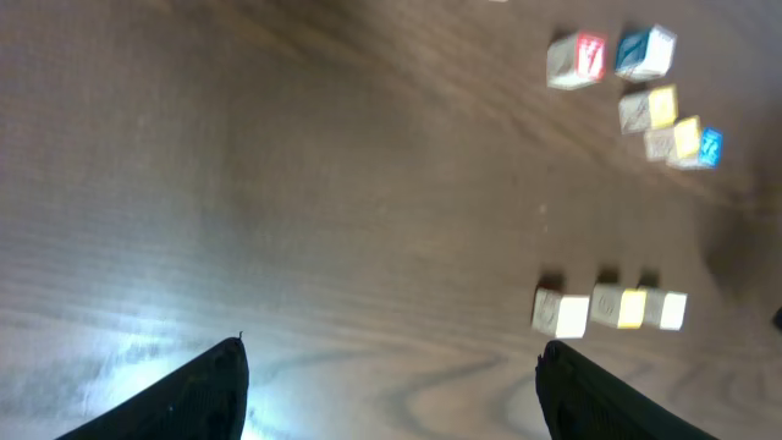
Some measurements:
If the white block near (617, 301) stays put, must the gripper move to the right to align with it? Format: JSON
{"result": true}
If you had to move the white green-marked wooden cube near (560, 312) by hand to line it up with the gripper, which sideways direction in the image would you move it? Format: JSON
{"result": "left"}
